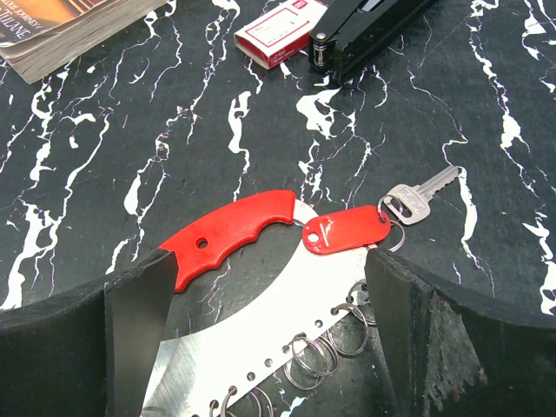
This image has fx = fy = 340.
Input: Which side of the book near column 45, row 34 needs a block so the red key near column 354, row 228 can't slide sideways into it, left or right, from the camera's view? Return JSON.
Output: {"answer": "right"}
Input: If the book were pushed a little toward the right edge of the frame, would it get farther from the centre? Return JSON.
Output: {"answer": "no"}
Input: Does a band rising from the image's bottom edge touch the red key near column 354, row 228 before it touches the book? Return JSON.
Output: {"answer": "yes"}
